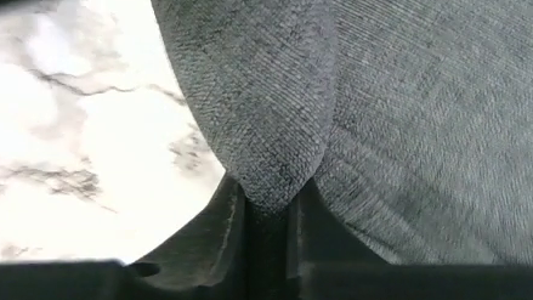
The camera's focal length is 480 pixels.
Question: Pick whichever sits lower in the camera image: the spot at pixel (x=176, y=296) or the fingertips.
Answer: the spot at pixel (x=176, y=296)

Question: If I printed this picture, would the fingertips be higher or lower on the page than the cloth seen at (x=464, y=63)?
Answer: lower

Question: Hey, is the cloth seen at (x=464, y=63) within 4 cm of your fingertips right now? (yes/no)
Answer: no

